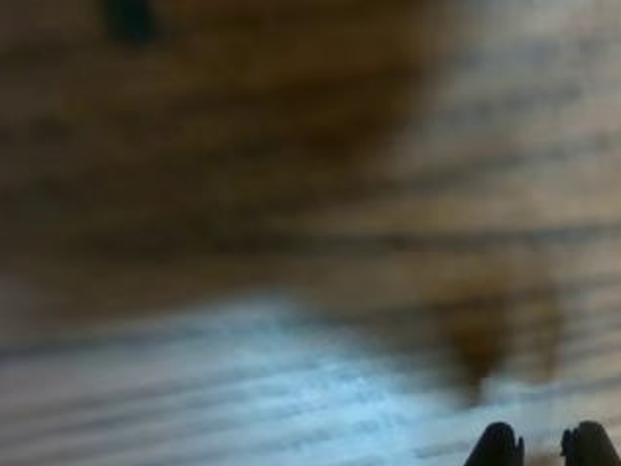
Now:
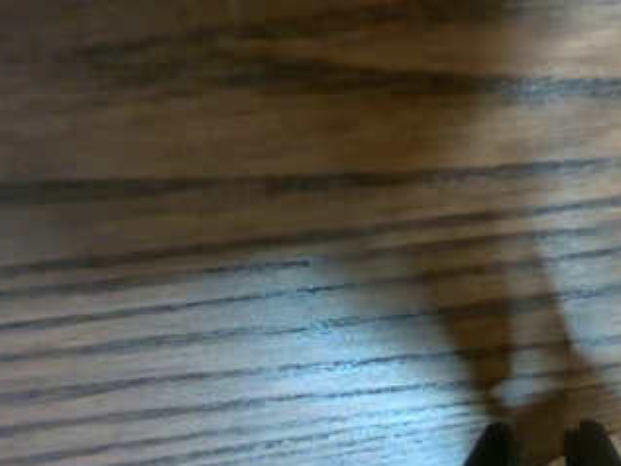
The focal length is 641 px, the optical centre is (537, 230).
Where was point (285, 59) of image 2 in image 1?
[269, 234]
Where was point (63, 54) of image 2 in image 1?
[80, 243]
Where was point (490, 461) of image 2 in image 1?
on the gripper
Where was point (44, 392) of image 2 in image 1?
out of view
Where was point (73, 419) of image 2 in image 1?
out of view
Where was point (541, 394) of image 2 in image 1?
out of view
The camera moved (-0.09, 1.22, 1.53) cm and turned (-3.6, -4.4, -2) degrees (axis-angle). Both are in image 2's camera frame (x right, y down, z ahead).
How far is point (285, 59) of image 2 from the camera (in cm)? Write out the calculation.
Match in image 1: (269, 234)
Lens distortion: small
With the camera's turn undone = (269, 234) rotated by (3.6, 4.4, 2) degrees = (325, 186)
Shift in y = 186 − 59 = 127 px
Pixels from centre = 186 − 230 = -44 px
Depth = (focal length × move down − pixels from centre × move ahead) / shift = (641 × 1.22 − (-44) × 1.53) / 127 = (782.02 − (-67.32)) / 127 = 849.34 / 127 = 6.7 cm
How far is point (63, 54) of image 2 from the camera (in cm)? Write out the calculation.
Match in image 1: (80, 243)
Lens distortion: too large to triangulate
Estimated depth ≈ 6.1 cm
